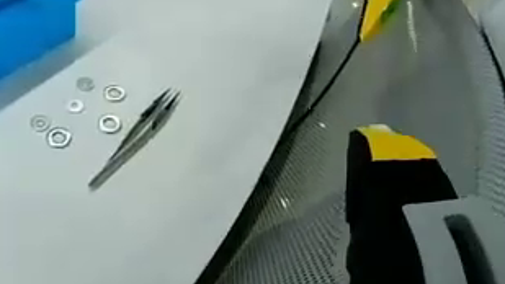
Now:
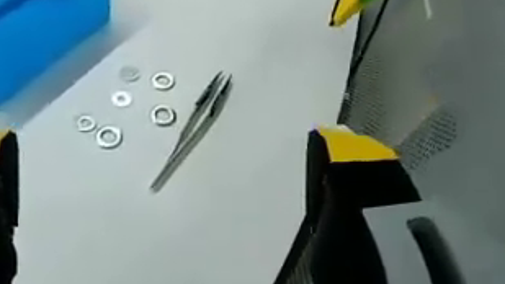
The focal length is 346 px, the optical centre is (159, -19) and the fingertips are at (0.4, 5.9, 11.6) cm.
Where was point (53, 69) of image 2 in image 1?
[18, 73]
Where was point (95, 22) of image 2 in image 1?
[62, 33]
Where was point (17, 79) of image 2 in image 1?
out of view
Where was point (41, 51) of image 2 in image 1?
[8, 56]
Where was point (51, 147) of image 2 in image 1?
[8, 144]
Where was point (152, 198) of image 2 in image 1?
[93, 197]
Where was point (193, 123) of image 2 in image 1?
[135, 133]
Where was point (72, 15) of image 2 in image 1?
[41, 25]
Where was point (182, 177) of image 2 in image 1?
[120, 180]
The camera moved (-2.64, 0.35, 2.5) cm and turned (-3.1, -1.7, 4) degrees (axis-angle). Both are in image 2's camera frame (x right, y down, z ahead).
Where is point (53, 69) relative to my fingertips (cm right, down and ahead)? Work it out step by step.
In image 1: (18, 73)
Lens distortion: too large to triangulate
Estimated depth ~ 28.0 cm
Right of the camera ~ -9.1 cm
Down from the camera ~ 7.6 cm
Offset = (right, down, depth) - fingertips = (-9.1, 7.6, 28.0) - (0.4, 5.9, 11.6) = (-9.5, 1.7, 16.4) cm
Between the fingers? no
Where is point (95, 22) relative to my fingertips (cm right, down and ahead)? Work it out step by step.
In image 1: (62, 33)
Lens distortion: too large to triangulate
Estimated depth ~ 31.9 cm
Right of the camera ~ -6.0 cm
Down from the camera ~ 3.9 cm
Offset = (right, down, depth) - fingertips = (-6.0, 3.9, 31.9) - (0.4, 5.9, 11.6) = (-6.4, -2.0, 20.3) cm
Between the fingers? no
